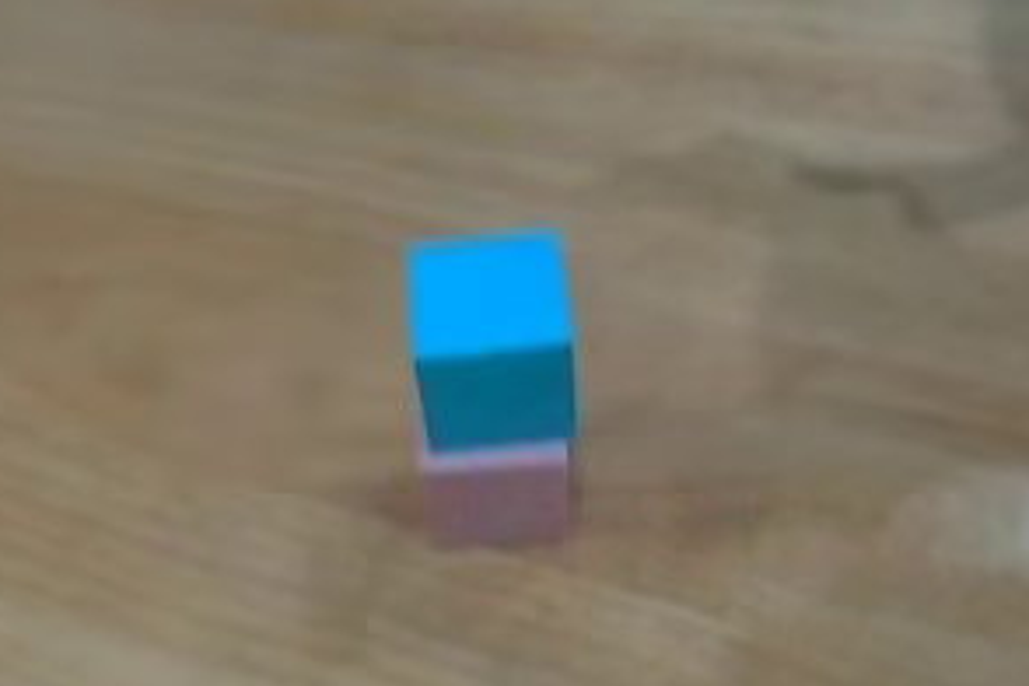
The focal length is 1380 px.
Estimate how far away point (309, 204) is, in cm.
37.2
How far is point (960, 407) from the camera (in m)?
0.301
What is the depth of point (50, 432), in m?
0.338
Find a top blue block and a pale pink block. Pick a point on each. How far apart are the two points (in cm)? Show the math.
Top blue block: pixel (481, 295), depth ~ 26.3 cm
Pale pink block: pixel (488, 498), depth ~ 28.5 cm
Offset in the image plane ~ 4.0 cm
Depth offset = 28.5 - 26.3 = 2.2 cm
Straight-line distance = sqrt(offset in the image plane**2 + depth offset**2) = sqrt(4.0**2 + 2.2**2) = 4.6 cm
